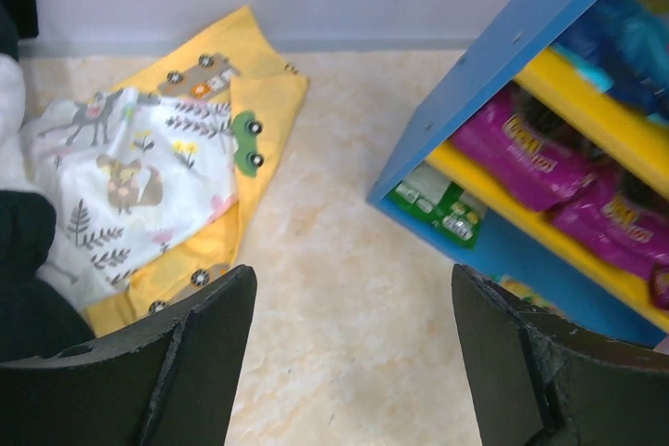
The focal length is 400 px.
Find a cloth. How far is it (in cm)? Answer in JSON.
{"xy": [128, 150], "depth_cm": 41.5}
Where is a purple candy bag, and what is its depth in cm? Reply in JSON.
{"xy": [542, 171], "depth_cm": 39.0}
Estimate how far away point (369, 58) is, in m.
0.639
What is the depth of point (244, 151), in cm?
47.4
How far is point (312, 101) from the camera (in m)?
0.563
